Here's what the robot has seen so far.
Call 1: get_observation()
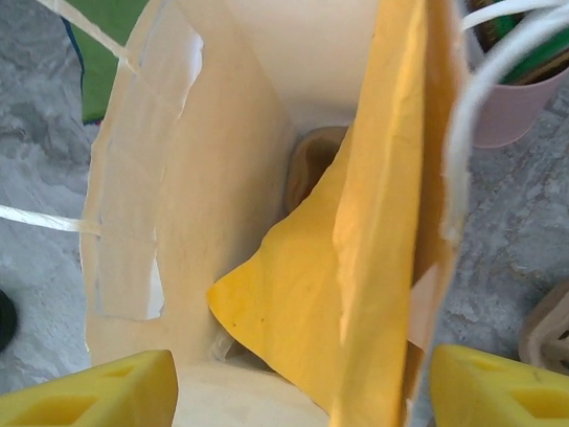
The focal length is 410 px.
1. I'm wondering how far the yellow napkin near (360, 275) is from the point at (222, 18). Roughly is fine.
18 cm
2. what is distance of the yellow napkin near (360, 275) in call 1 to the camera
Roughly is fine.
13 cm
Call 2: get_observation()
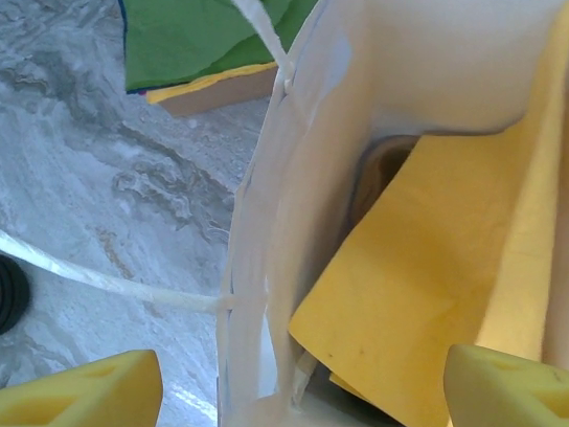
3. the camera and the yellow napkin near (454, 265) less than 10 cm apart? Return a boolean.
False
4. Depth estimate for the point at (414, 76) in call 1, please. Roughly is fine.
14 cm
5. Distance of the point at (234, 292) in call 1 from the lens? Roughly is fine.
27 cm
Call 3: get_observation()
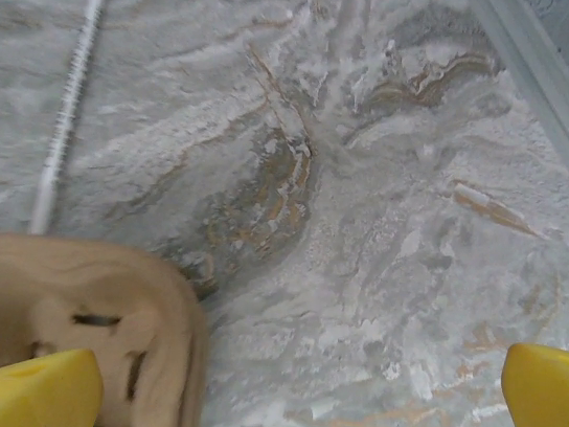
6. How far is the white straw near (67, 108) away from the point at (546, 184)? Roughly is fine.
27 cm
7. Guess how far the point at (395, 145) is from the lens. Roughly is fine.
23 cm
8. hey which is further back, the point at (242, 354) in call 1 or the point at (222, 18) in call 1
The point at (242, 354) in call 1
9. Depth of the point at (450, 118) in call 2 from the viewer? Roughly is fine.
29 cm
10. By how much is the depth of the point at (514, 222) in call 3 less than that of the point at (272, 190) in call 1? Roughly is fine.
15 cm
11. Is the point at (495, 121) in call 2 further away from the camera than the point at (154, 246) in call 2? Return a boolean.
False
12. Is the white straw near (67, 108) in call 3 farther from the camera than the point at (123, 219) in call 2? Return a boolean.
False
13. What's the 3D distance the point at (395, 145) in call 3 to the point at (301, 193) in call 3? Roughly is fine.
6 cm
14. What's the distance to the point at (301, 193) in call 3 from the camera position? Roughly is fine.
22 cm
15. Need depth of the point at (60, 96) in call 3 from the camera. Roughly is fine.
23 cm
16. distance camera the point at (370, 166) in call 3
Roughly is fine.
22 cm
